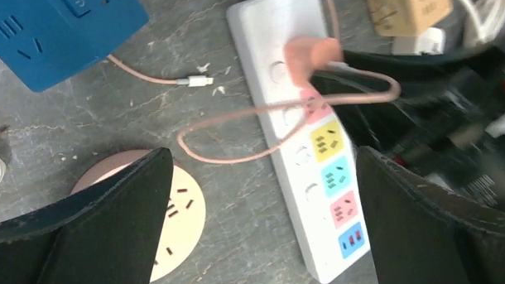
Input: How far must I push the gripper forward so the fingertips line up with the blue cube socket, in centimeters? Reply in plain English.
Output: 6.8cm in the pointing direction.
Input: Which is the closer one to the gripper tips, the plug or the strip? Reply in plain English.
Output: It's the plug that's closer.
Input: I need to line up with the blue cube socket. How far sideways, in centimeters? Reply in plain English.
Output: 10.1cm left.
